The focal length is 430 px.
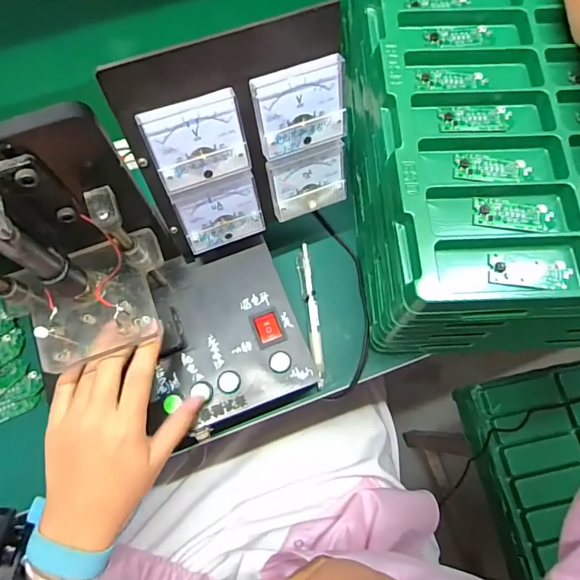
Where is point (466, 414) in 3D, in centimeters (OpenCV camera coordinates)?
(26.6, 18.8, 64.4)

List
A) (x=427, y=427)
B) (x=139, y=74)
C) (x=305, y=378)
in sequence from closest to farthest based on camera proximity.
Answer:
1. (x=139, y=74)
2. (x=305, y=378)
3. (x=427, y=427)

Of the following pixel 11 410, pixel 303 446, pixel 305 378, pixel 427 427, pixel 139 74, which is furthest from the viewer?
pixel 427 427

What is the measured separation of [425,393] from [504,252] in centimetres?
82.4

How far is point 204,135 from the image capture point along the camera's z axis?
291 millimetres

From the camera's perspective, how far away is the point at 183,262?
38.7 centimetres

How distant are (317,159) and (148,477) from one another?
0.895 ft

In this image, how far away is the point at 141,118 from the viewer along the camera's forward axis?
0.267 meters

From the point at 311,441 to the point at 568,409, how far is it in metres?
0.370

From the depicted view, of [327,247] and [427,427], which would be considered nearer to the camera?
[327,247]

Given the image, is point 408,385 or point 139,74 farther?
point 408,385

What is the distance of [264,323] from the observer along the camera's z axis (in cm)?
36.4

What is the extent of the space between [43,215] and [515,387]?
632mm

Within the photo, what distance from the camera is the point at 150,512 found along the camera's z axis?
551mm

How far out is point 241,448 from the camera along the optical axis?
0.623m

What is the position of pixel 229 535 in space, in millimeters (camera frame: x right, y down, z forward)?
(-75, 303, 526)

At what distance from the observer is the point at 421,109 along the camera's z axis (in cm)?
34.5

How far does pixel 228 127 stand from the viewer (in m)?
0.291

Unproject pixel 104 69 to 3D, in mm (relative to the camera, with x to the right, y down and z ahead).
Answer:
(-106, -126, 243)

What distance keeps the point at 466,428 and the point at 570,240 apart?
42.0cm

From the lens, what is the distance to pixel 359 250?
444 millimetres

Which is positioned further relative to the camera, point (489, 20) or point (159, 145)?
point (489, 20)

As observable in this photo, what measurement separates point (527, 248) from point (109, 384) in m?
0.321
